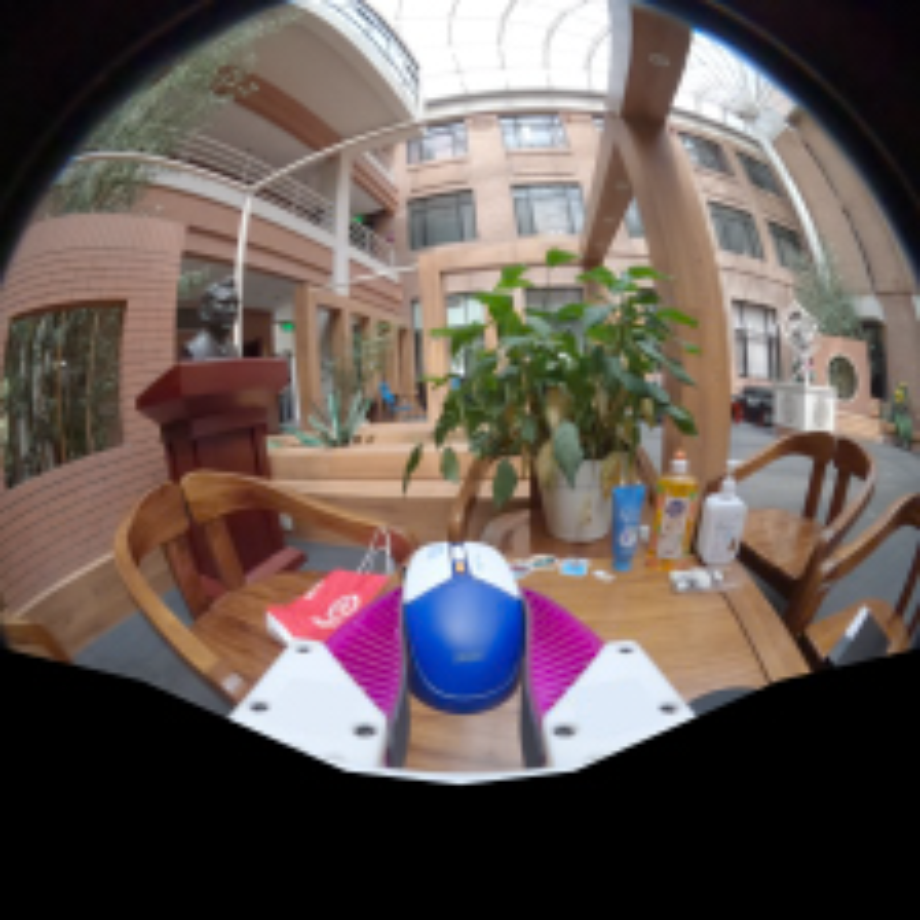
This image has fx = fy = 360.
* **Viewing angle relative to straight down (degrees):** 77°
